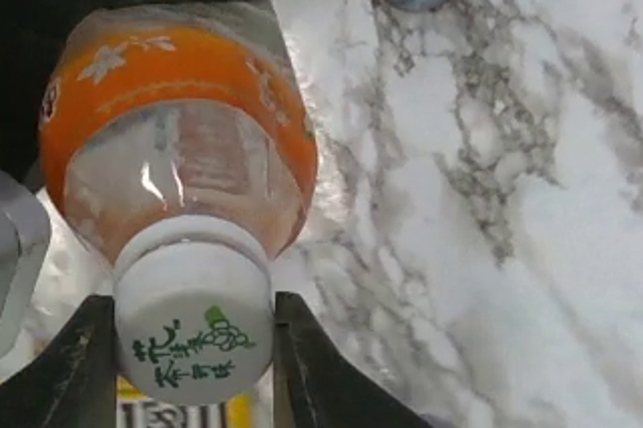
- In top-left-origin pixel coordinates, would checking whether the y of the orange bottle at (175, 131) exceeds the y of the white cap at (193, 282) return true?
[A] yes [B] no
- [B] no
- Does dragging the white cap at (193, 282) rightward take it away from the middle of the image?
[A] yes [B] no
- [B] no
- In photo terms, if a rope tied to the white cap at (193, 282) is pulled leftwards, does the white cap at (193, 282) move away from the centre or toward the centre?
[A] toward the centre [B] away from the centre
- [B] away from the centre
